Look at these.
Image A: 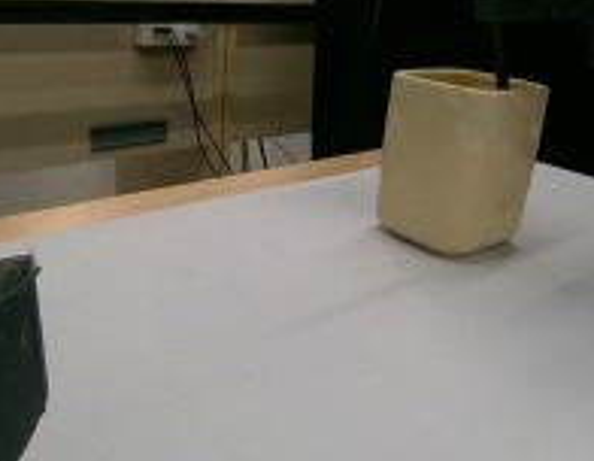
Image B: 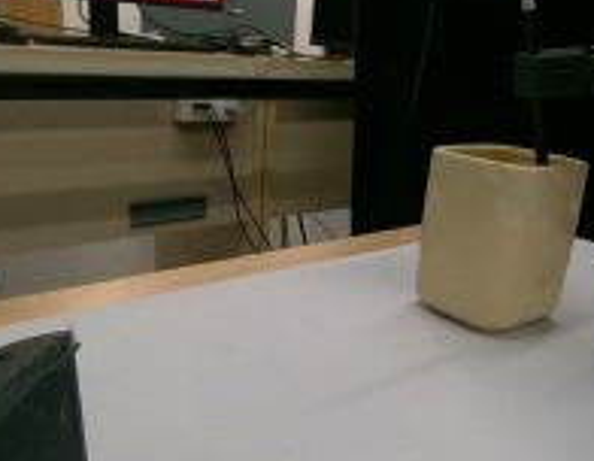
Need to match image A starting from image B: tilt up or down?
down
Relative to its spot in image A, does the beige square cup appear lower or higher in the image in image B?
lower
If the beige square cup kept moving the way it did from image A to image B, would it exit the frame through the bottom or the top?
the bottom
